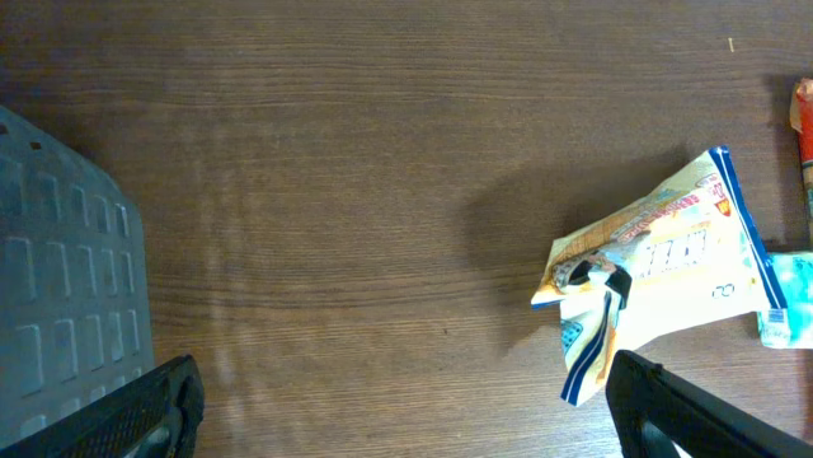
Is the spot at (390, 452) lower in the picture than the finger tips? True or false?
true
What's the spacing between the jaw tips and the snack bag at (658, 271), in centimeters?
27.3
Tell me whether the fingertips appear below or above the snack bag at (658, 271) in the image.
below
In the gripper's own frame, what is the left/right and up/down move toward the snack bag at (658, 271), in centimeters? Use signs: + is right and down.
[18.2, 8.6]
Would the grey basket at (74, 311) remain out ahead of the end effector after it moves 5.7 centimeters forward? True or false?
true
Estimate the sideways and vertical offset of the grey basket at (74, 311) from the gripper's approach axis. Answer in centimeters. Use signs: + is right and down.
[-17.4, 6.0]
